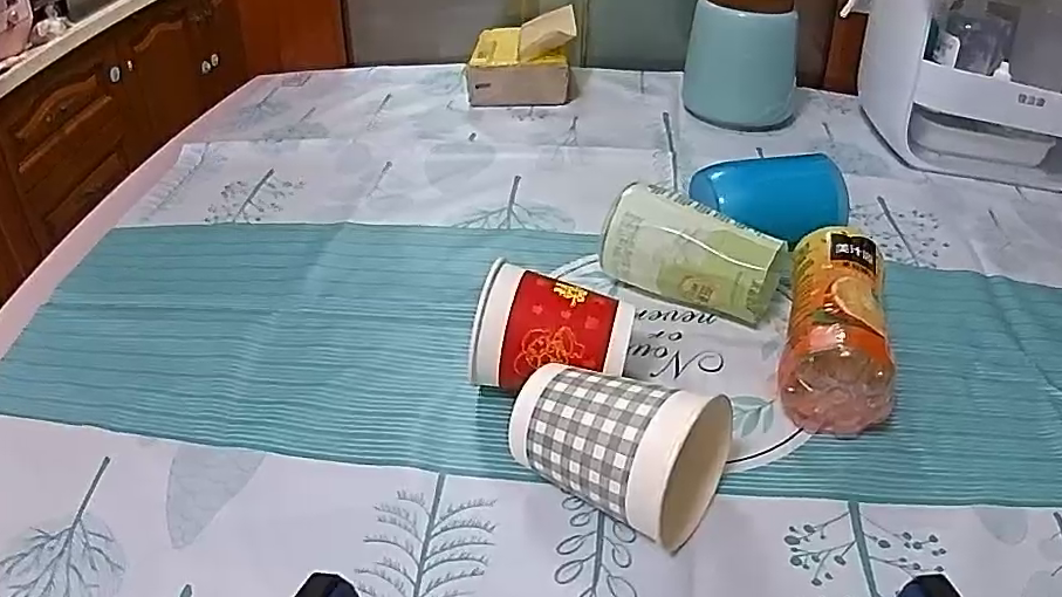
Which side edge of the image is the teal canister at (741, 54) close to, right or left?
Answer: right
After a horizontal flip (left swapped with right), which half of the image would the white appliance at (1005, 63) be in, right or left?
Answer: left
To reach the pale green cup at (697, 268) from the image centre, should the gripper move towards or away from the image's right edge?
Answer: towards
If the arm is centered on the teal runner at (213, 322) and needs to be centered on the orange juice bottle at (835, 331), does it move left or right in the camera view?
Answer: right
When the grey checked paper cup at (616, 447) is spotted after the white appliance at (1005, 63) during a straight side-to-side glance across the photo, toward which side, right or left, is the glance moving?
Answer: left
